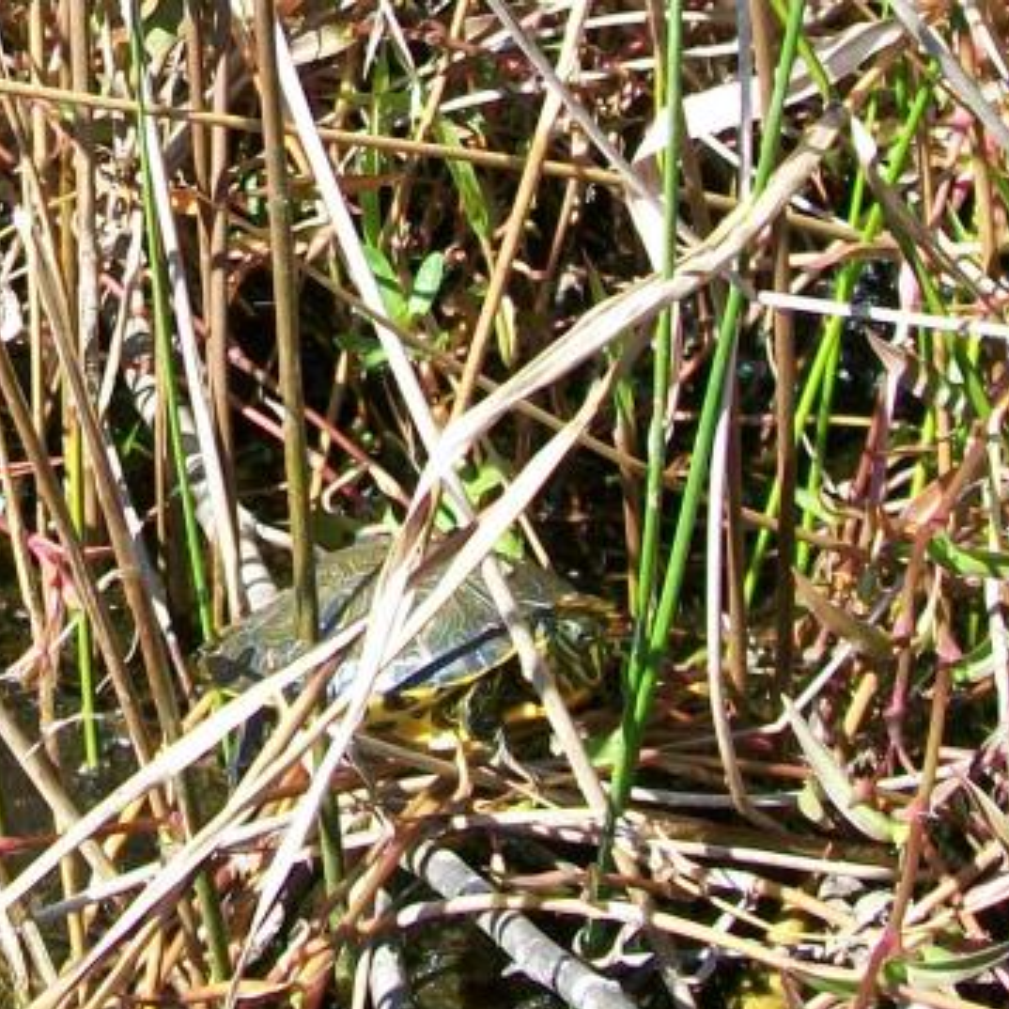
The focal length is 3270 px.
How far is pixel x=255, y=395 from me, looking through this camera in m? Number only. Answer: 1.8
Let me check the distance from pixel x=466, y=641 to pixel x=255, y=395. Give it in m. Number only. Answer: 0.3
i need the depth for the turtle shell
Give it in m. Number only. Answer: 1.6
